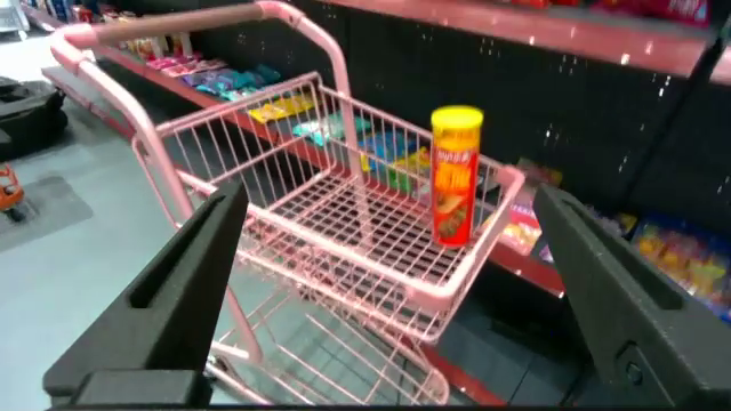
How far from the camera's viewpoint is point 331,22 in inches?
45.03

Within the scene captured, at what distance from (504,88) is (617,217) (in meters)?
0.390

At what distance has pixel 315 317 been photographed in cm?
112.6

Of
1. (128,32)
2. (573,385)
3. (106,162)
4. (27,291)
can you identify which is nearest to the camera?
(128,32)

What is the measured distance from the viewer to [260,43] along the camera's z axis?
138.7 cm

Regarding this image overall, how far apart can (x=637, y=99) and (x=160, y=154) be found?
2.840 feet

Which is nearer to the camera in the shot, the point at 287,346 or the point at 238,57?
the point at 287,346

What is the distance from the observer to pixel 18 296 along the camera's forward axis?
1.239 metres

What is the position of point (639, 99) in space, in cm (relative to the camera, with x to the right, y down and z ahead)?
(54.7, -22.8, 74.0)

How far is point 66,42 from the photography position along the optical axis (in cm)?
46.0

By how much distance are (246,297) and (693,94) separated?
1.213 m

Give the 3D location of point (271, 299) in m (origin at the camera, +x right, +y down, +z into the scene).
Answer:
(-0.303, 0.275, 1.170)

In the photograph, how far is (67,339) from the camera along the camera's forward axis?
1129mm

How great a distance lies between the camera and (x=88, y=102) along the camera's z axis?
2211 millimetres

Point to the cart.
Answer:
(183, 130)

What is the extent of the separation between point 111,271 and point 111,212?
34.4 centimetres

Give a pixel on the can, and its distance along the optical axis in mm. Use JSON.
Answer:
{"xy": [454, 177], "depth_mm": 518}

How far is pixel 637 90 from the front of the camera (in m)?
0.734

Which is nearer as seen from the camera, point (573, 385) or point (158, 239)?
point (573, 385)
